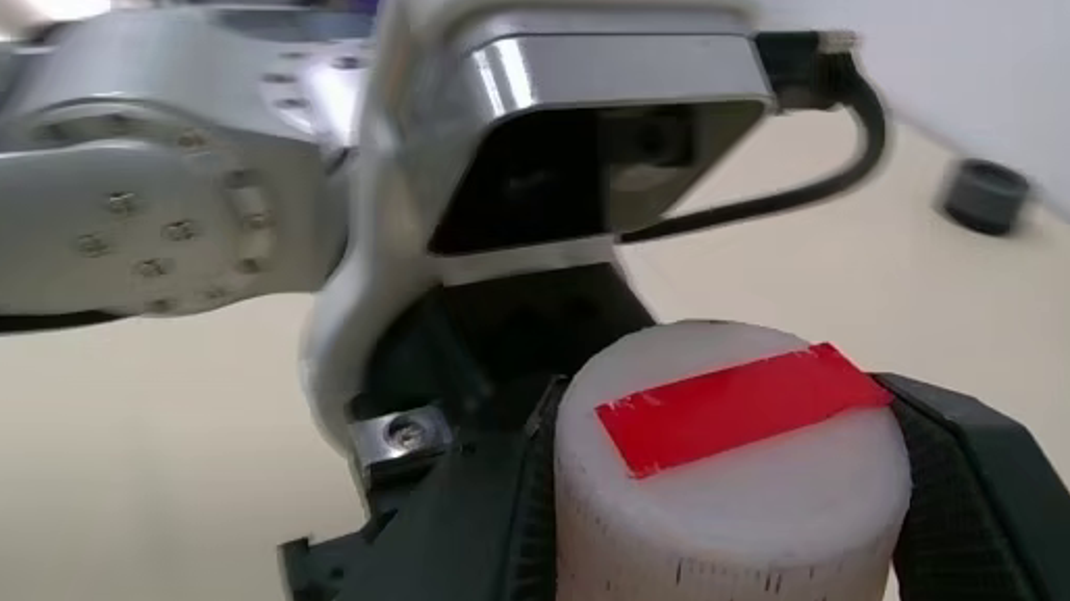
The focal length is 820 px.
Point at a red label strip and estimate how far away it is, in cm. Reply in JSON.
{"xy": [692, 419], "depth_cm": 8.6}
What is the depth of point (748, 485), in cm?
8.0
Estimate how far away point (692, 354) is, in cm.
9.7
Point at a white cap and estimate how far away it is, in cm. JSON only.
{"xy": [723, 579], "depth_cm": 7.6}
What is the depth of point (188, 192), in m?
0.18
